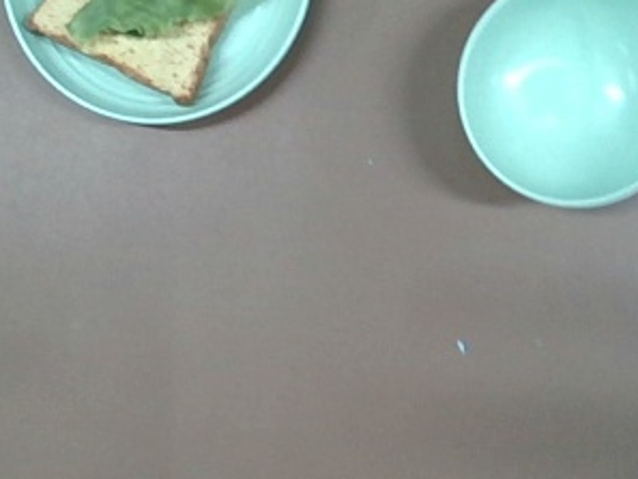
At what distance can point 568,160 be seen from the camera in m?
0.53

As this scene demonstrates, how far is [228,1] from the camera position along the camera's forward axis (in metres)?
0.52

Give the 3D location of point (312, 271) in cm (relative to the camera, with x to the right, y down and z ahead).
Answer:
(-0.5, 2.1, 54.9)

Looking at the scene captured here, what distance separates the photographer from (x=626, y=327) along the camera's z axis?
544mm

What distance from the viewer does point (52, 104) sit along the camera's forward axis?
0.55 m

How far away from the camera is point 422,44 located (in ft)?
1.77

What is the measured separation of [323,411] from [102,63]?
272mm

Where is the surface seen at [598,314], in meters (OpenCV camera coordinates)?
(0.179, 0.049, 0.544)

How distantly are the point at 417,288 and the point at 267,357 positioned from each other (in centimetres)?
10.9

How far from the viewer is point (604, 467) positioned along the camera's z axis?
547mm

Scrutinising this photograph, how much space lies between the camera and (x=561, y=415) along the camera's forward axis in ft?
1.79

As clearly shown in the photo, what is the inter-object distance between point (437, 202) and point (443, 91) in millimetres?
72

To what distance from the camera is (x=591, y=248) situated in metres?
0.54

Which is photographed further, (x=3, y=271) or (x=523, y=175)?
(x=3, y=271)

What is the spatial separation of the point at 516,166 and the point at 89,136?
27.7 cm

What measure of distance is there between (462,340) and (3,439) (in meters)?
0.32

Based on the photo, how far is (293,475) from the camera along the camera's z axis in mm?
554

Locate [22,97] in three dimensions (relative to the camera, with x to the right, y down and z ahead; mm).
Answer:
(-199, -95, 550)

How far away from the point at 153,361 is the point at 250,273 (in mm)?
89

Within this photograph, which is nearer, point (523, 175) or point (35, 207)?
point (523, 175)
